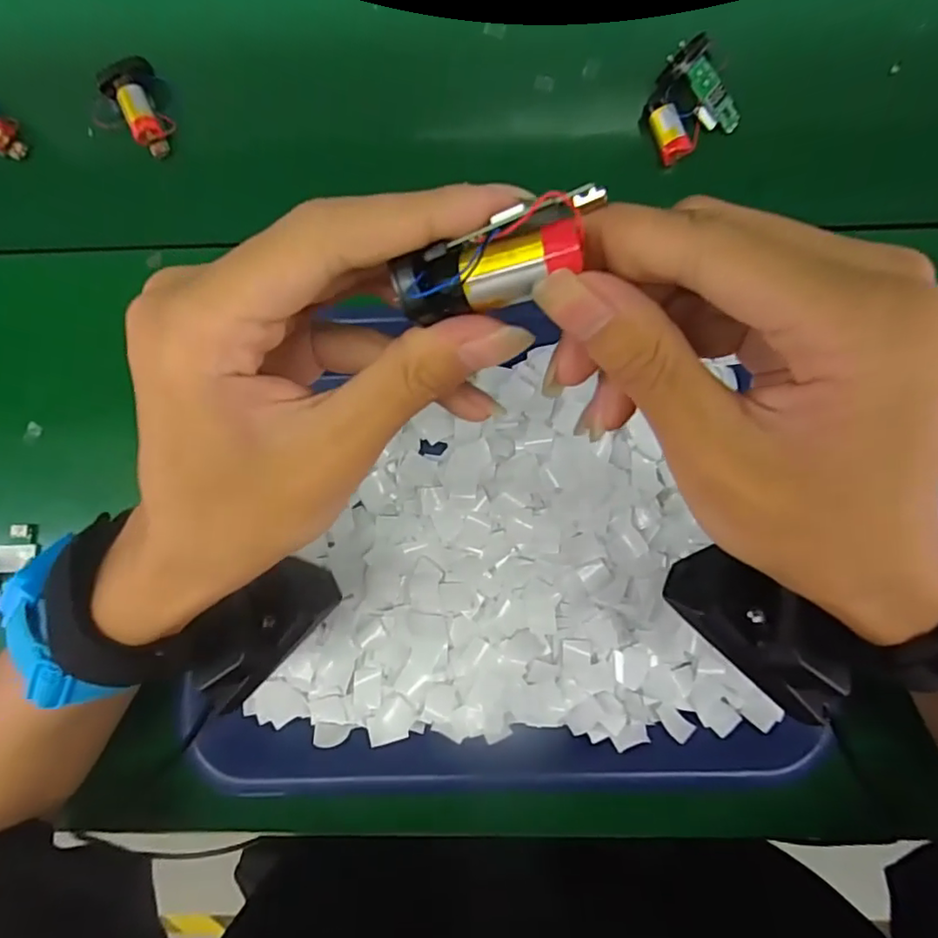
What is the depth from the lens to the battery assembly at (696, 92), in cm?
33.3
